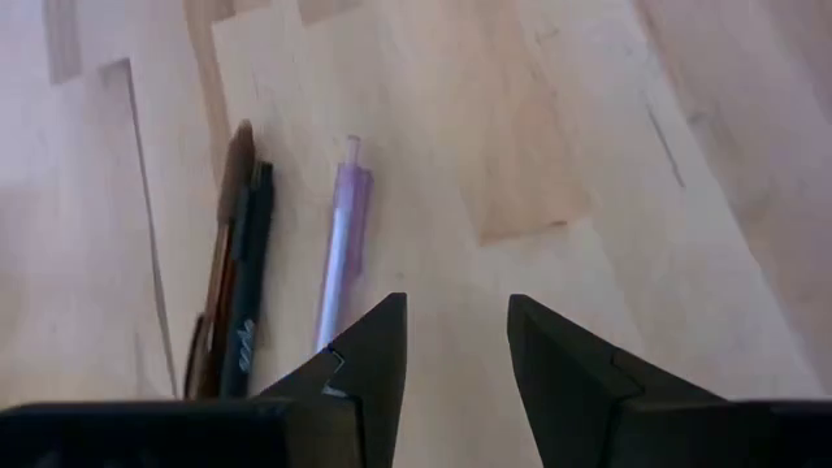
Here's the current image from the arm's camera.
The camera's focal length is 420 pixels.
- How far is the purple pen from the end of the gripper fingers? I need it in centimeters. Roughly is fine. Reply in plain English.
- Close to 7 cm.
